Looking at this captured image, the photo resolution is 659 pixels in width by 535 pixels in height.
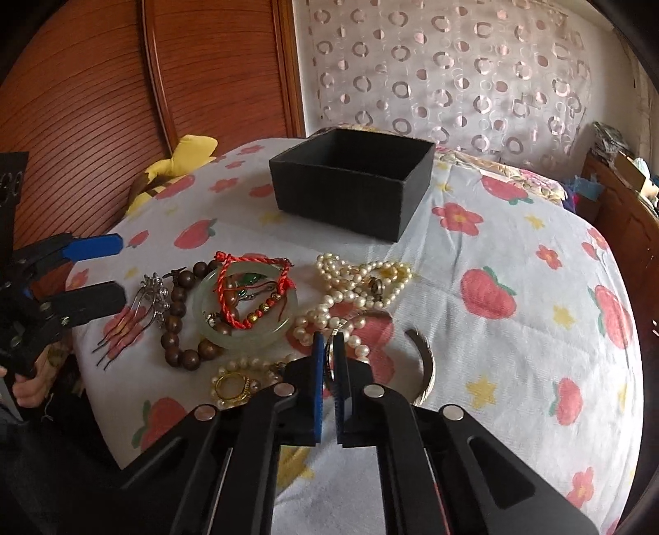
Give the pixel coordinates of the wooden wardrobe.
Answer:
[103,103]

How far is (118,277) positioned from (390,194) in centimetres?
28.2

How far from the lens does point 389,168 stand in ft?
0.895

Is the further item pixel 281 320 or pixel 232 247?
pixel 232 247

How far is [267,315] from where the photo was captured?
164 mm

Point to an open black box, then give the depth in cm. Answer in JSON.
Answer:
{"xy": [354, 185], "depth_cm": 18.4}

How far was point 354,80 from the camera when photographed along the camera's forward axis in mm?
1619

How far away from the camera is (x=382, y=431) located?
0.207 feet

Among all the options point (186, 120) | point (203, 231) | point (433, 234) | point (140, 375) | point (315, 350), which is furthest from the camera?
point (186, 120)

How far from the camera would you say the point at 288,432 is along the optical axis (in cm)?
6.4

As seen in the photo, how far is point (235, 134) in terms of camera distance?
930 mm

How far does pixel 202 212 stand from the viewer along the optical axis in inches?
10.78

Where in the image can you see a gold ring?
[233, 385]

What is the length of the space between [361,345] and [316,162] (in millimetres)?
220

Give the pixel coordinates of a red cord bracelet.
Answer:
(251, 274)

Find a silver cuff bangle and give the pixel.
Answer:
(424, 354)

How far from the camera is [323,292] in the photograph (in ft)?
0.576

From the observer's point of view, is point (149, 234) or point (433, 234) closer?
point (433, 234)

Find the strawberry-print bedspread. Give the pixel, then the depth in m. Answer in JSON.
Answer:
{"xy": [515, 362], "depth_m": 0.123}

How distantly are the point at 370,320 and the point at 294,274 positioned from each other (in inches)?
2.68

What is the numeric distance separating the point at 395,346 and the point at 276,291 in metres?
0.085

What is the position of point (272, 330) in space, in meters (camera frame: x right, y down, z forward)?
(-0.033, 0.032, 0.147)

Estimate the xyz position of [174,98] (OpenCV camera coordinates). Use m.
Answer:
(-0.538, -0.630, 0.598)
